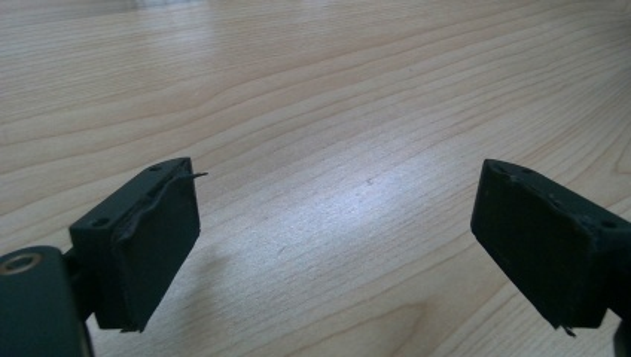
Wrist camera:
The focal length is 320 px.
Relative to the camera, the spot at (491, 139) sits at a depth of 172 mm.
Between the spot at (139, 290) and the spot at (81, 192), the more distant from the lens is the spot at (81, 192).
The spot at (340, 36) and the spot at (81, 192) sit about 158 mm from each other.
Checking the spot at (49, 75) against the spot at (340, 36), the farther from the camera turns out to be the spot at (340, 36).
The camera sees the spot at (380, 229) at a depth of 136 mm.
